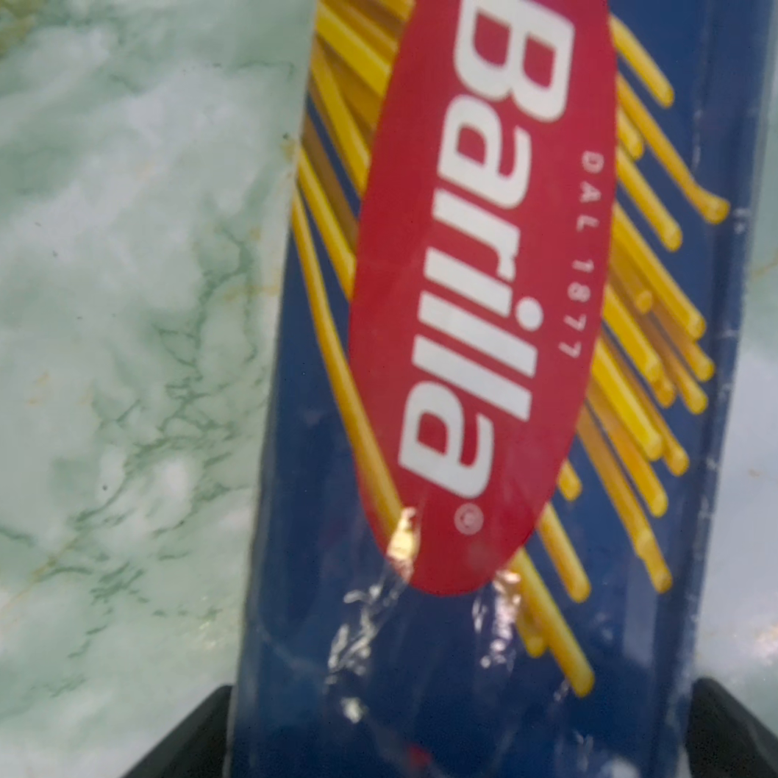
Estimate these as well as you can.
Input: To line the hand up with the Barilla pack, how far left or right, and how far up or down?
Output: Just 10 mm to the right and 85 mm up.
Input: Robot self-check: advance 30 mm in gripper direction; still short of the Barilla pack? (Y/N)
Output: N.
